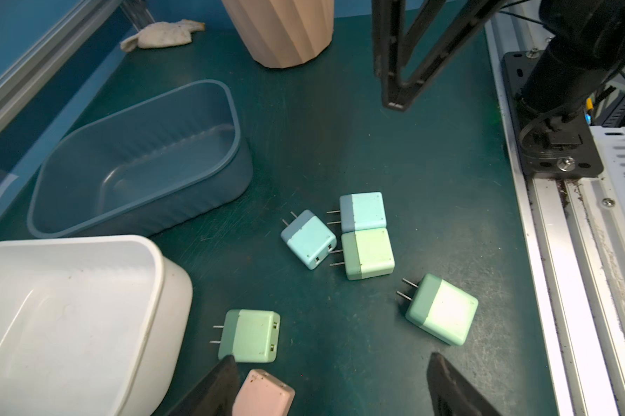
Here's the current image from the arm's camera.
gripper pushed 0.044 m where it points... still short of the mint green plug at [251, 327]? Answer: Yes.
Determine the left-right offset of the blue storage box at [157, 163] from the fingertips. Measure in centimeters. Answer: 25.2 cm to the left, more or less.
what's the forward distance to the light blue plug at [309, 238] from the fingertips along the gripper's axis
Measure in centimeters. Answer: 13.7 cm from the fingertips.
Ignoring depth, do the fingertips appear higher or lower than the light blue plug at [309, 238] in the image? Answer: In the image, the fingertips appear lower than the light blue plug at [309, 238].
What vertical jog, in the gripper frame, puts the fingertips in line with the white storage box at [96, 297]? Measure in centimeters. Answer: Move the gripper 10.2 cm down.
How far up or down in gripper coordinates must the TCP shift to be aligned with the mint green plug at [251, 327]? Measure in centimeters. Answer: The gripper's vertical error to the mint green plug at [251, 327], expressed in its own frame, is 8.3 cm down.
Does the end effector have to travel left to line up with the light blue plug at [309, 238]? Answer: Yes.
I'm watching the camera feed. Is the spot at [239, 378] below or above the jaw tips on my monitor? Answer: The spot at [239, 378] appears below the jaw tips in the 2D image.
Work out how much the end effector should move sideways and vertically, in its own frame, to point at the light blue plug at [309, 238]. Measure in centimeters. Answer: Shift 2.3 cm to the left and 3.2 cm down.
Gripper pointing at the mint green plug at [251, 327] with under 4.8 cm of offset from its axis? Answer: No.
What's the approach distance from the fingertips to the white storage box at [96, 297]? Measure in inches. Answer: Close to 5.4 in.
